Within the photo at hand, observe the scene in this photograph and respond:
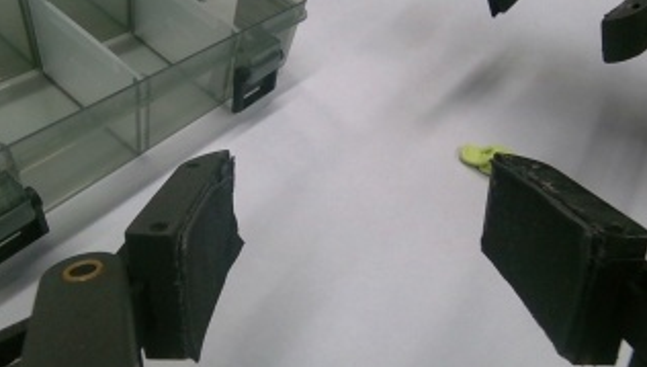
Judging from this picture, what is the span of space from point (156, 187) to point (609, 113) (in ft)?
1.000

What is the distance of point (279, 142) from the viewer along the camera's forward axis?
0.207 m

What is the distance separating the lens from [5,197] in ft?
0.396

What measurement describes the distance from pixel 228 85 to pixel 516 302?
0.158 meters

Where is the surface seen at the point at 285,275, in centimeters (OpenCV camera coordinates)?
(-1.4, 3.5, 16.8)

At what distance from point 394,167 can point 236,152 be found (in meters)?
0.077

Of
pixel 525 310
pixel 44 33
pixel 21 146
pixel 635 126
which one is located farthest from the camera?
pixel 635 126

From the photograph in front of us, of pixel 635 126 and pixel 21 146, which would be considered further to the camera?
pixel 635 126

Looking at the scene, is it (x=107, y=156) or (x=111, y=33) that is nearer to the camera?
(x=107, y=156)

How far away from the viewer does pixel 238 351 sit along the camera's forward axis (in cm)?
14.7

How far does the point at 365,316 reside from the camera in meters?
0.168

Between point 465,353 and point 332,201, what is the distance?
80 mm

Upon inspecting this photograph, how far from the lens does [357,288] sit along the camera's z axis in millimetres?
174

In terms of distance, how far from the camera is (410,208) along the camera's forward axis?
0.207m

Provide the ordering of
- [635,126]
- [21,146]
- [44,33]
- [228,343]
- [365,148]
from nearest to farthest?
[21,146] → [228,343] → [44,33] → [365,148] → [635,126]

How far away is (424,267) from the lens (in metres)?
0.189

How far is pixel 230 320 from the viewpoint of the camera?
0.498 feet

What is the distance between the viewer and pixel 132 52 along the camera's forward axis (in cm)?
21.2

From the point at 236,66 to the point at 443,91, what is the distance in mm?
138

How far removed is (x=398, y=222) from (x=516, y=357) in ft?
0.232

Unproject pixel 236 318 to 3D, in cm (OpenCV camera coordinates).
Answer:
(-3.0, 4.6, 15.3)

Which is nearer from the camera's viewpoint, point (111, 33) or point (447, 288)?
point (447, 288)

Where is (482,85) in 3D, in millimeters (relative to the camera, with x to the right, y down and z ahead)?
(103, -64, 289)
